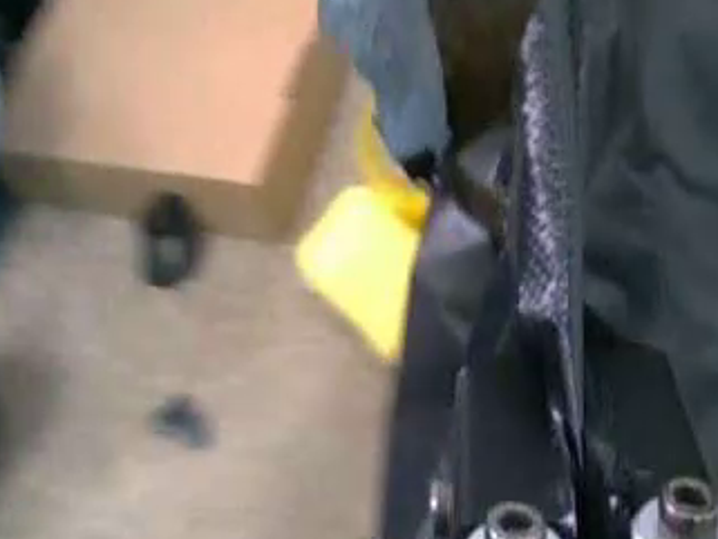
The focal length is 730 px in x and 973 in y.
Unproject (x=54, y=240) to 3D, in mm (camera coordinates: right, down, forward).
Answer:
(-260, -18, 683)

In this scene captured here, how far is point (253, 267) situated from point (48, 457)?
0.183 m

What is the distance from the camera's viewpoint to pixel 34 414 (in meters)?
0.601

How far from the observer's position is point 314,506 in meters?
0.490

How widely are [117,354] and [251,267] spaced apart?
4.55 inches

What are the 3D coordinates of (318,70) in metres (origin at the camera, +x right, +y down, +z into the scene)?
(-0.030, -0.122, 0.619)

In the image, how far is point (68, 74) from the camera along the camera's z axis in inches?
27.22

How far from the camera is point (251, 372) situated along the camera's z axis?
1.813 feet

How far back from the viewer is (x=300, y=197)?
60.4 centimetres

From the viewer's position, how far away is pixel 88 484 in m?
0.556

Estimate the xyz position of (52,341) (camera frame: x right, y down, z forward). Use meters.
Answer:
(-0.243, 0.045, 0.630)

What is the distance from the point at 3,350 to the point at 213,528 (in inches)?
9.72

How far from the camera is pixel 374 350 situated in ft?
1.721

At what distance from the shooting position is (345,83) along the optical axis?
0.652 meters

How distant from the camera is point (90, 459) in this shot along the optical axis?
1.852ft

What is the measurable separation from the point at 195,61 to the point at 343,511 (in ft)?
1.042

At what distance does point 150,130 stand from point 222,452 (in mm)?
214
